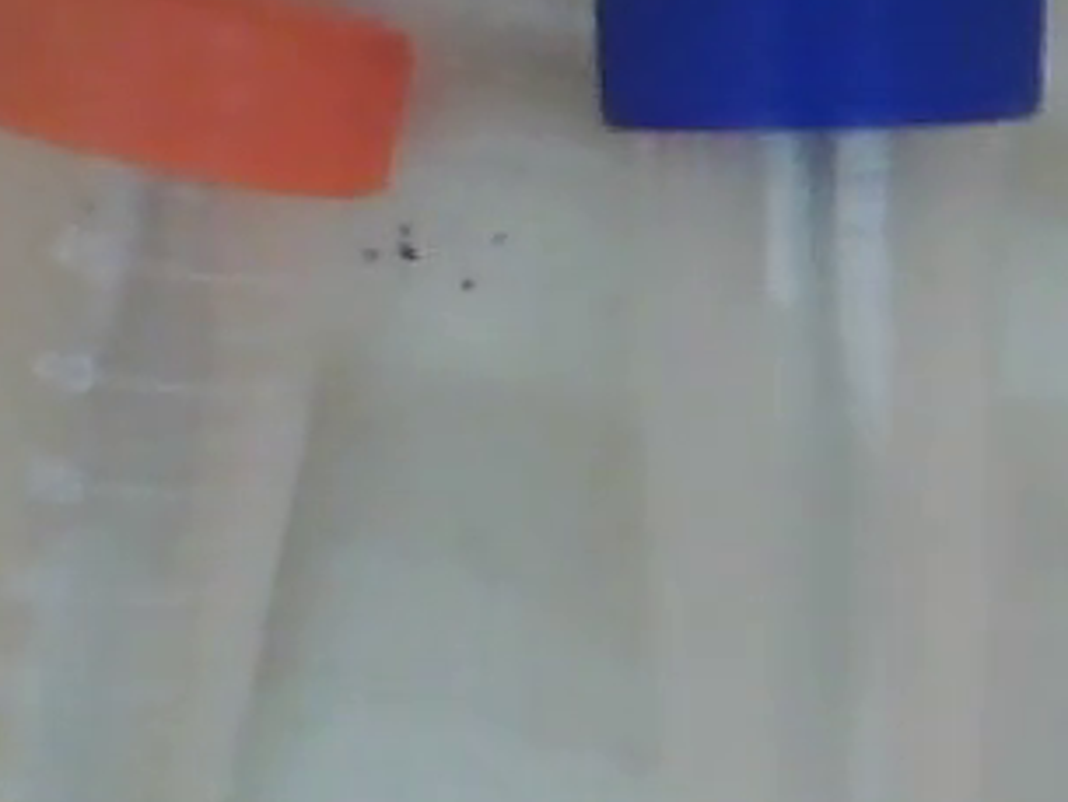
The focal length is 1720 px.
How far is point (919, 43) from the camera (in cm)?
12.8
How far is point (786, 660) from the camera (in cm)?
16.6
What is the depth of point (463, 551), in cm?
16.2
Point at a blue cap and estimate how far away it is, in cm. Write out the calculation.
Position in the image: (796, 29)
Edges: (599, 37), (1044, 27)
Span in pixels = sqrt((1044 - 599)**2 + (37 - 27)**2) = 445 px
Physical span ~ 3.5 cm
Depth = focal length * physical span / span in pixels = 1720 * 3.5 / 445 = 13.5 cm
